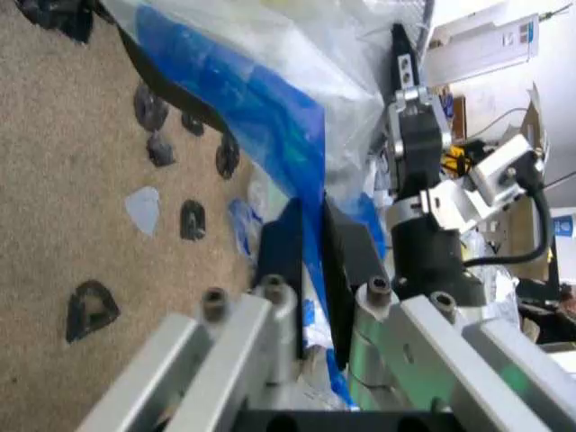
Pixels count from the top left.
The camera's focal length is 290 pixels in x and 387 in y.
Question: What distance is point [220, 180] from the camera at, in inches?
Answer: That's 24.2 in.

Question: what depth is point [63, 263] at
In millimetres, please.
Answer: The depth is 369 mm.

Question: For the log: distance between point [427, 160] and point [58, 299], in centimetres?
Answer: The distance is about 43.2 cm.

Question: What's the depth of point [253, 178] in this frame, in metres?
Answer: 0.674 m.

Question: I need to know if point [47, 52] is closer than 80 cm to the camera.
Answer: Yes

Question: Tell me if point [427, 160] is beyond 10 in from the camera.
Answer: No

